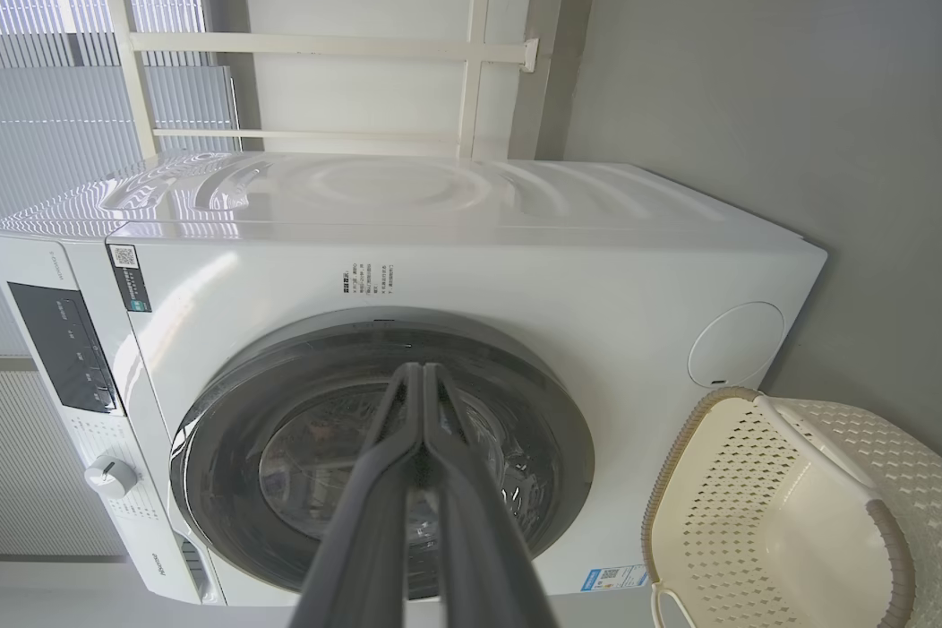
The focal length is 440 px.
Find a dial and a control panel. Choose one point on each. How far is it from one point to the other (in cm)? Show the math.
Dial: at (108, 476), depth ≈ 47.9 cm
Control panel: at (61, 345), depth ≈ 41.2 cm
Offset in the image plane ≈ 15.1 cm
Depth offset = 47.9 - 41.2 = 6.7 cm
Total distance = √(offset in the image plane² + depth offset²) = √(15.1² + 6.7²) = 16.5 cm
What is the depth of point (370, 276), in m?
0.38
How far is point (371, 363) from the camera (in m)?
0.39
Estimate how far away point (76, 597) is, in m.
1.66
